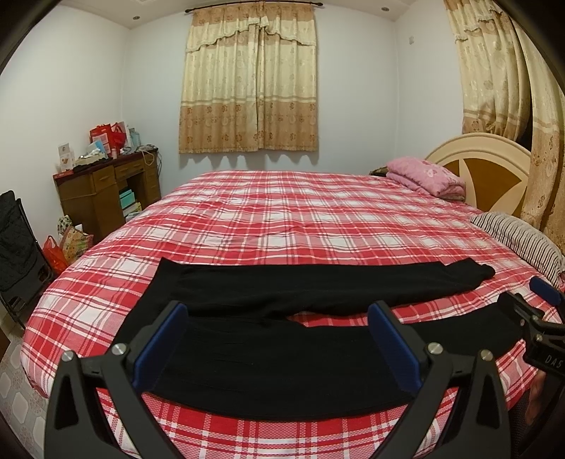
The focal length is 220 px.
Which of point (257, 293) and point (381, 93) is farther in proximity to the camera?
point (381, 93)

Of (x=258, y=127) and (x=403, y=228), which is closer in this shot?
(x=403, y=228)

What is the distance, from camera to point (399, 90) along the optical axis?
5.695 feet

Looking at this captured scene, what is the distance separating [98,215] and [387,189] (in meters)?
2.096

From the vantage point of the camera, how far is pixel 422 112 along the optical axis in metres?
1.463

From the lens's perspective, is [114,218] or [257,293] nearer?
[257,293]

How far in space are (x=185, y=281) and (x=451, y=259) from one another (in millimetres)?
691

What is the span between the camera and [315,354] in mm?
259

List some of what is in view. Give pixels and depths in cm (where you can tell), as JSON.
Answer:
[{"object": "black chair", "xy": [18, 244]}, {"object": "headboard", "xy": [487, 159]}, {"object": "red plaid bed", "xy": [283, 212], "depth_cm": 72.5}, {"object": "floor", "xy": [23, 385]}, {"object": "striped pillow", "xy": [523, 237]}, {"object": "folded pink blanket", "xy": [427, 177], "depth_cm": 109.5}]

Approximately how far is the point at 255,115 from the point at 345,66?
118.9 centimetres

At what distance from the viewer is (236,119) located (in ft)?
6.440

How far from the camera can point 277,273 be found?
1.366ft

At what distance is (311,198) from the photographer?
904 millimetres

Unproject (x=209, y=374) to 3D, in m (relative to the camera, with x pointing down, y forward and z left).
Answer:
(0.167, 0.224, 0.083)

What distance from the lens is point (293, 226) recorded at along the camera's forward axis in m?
0.627

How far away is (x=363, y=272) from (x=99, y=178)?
1867 mm

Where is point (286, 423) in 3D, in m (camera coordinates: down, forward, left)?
(0.214, 0.186, -0.013)

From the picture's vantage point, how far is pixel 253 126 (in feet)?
6.412
